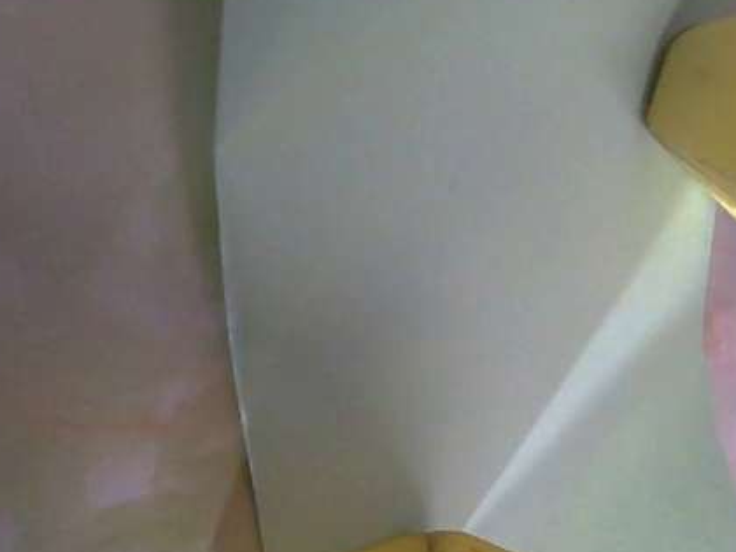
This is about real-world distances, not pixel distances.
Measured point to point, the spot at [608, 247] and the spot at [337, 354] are 5 cm apart.
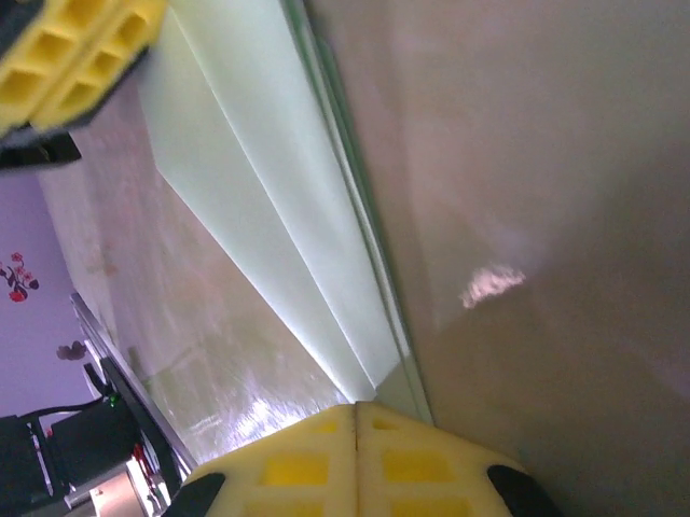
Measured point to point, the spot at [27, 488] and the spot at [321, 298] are 37 cm apart.
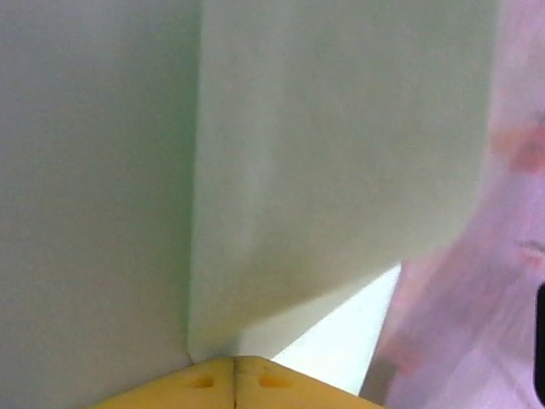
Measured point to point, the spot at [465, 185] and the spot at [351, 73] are 8 cm apart.
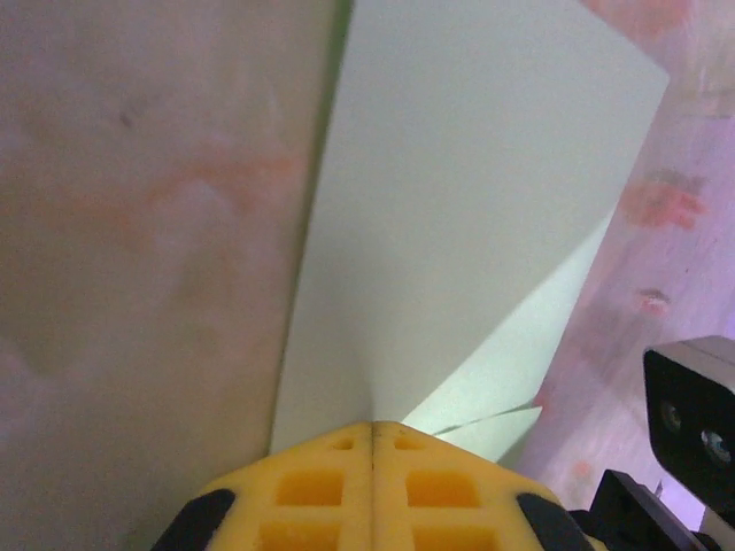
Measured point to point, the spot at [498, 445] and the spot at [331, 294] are 10 cm apart.
